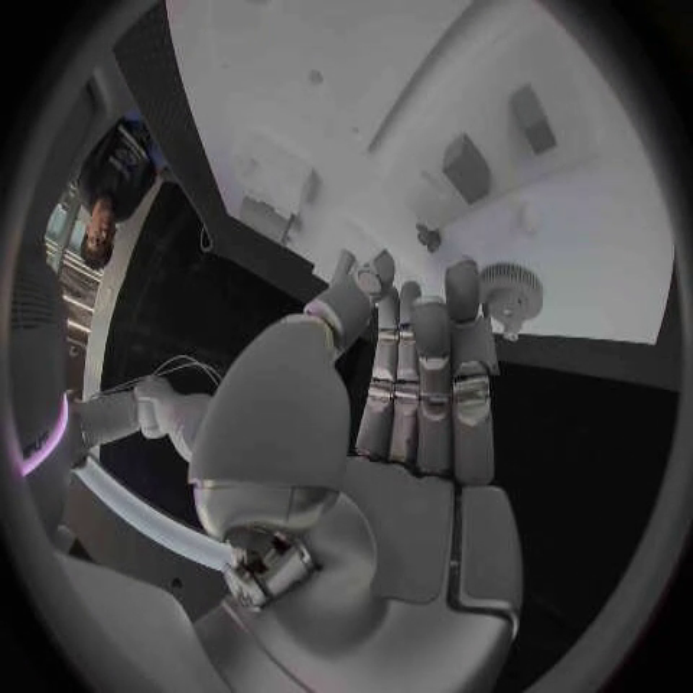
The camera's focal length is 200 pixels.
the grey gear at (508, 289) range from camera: 5 inches
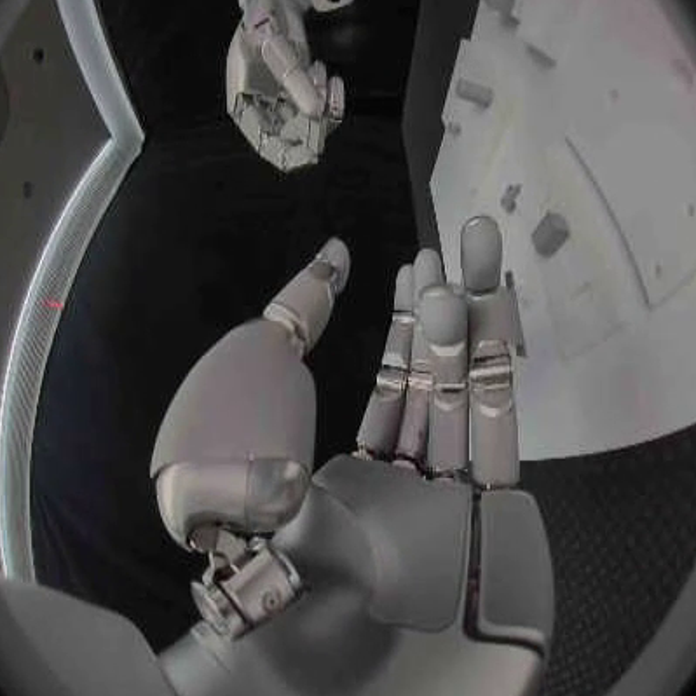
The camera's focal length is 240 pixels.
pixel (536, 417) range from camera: 6 inches
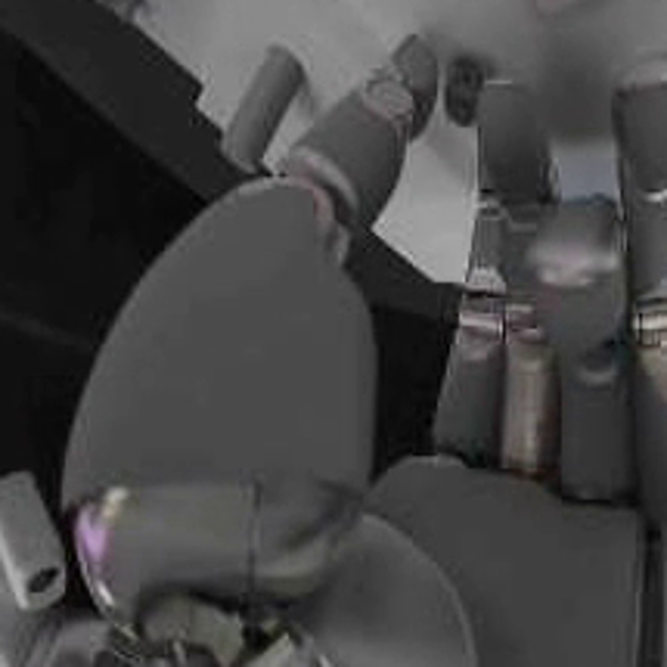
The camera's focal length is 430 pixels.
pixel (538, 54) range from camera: 4 inches
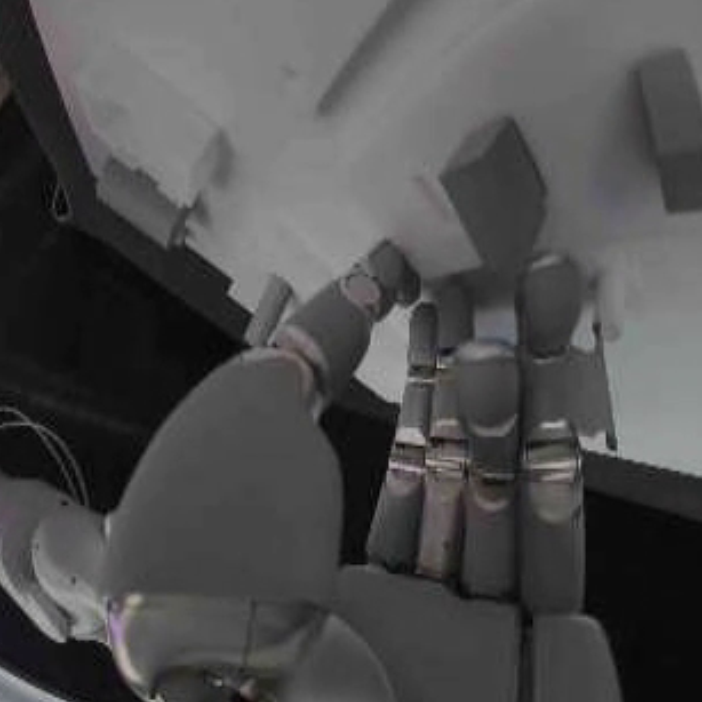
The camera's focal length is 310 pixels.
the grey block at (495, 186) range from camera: 2 inches
